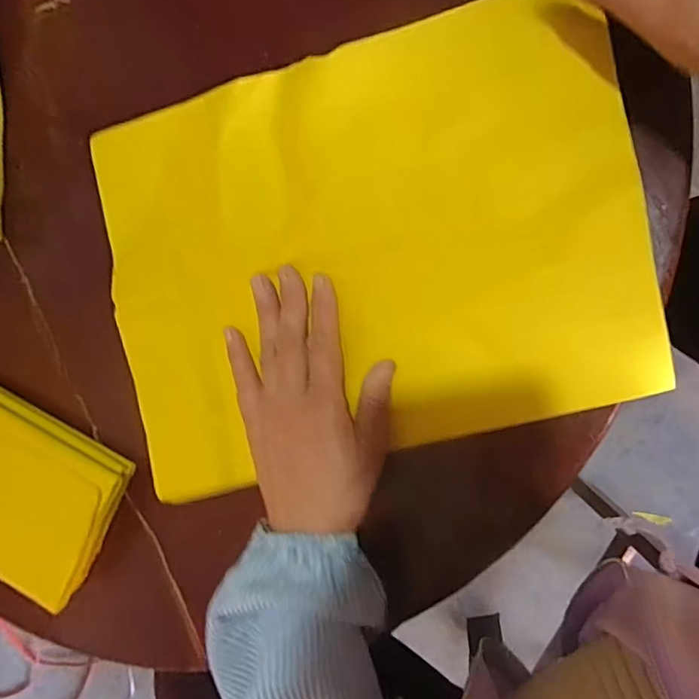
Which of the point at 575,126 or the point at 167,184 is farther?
the point at 167,184

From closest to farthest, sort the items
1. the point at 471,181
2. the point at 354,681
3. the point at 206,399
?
the point at 354,681, the point at 471,181, the point at 206,399

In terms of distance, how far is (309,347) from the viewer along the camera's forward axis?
0.357 meters

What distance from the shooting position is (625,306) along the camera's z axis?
313mm

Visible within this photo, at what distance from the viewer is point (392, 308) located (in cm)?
36.2

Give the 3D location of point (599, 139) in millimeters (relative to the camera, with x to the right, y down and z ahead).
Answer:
(156, -129, 318)

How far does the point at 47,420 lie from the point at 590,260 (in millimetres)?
415

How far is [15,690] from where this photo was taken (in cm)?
111.0

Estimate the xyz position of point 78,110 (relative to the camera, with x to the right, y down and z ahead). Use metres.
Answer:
(-0.201, -0.181, 0.454)

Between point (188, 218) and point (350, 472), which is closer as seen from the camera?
point (350, 472)

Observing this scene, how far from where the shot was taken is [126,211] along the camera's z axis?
406 millimetres

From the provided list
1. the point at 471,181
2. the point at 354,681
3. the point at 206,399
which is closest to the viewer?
the point at 354,681

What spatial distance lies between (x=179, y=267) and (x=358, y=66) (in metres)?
0.179

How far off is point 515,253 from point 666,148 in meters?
0.113

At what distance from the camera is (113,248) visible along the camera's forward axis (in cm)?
40.8

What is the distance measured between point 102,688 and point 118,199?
104.4 centimetres

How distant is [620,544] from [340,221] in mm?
624

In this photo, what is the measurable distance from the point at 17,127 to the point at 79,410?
0.725 ft

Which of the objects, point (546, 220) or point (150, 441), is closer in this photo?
point (546, 220)

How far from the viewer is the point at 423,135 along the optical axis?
350mm

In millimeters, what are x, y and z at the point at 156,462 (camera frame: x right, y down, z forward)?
(-131, 80, 390)

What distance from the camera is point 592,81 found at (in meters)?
0.320

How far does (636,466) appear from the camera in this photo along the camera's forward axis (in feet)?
2.607
